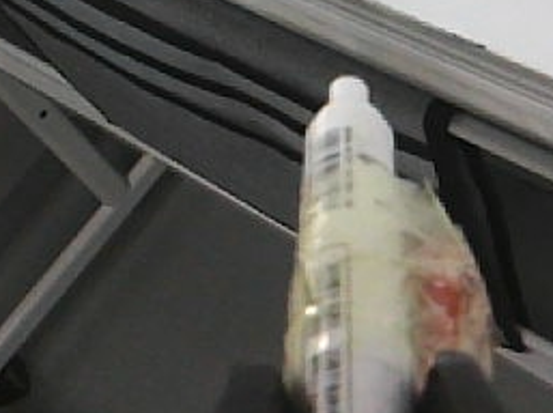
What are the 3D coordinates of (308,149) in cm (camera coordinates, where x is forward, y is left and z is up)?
(16.6, -0.5, 0.9)

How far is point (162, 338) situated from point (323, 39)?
3.203 ft

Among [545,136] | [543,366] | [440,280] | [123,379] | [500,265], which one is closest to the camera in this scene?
[440,280]

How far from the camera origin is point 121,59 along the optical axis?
0.624 metres

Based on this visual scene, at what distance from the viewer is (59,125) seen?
1.133 m

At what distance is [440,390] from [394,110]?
35.8 cm

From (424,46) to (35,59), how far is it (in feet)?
2.114

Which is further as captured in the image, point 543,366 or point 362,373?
point 543,366

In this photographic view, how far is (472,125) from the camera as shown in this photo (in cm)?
43.5

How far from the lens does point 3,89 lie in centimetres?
104.5

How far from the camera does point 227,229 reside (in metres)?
1.311

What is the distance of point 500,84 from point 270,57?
0.208 meters

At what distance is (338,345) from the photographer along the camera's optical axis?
4.63 inches

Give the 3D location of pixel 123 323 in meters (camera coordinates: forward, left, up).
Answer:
(1.312, 0.184, -0.142)

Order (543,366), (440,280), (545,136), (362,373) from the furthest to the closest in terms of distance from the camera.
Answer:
(543,366), (545,136), (440,280), (362,373)

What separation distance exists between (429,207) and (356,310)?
1.31 inches

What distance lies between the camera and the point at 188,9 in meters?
0.517

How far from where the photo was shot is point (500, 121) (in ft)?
0.999

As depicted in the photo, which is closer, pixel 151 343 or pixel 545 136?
pixel 545 136

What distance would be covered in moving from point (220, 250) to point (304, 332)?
46.52 inches

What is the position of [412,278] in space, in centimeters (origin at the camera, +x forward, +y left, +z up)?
(13.4, -1.7, -0.9)

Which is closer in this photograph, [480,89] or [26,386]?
[480,89]

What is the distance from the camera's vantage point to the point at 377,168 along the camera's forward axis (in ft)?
0.503
